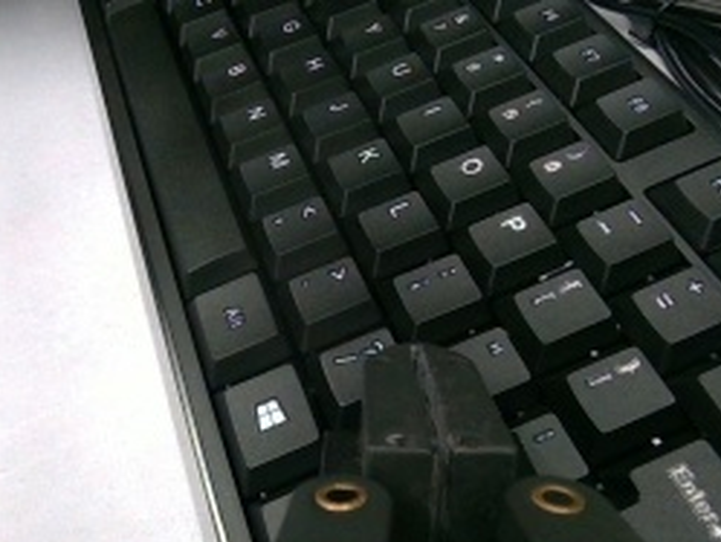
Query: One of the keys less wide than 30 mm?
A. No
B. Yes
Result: B
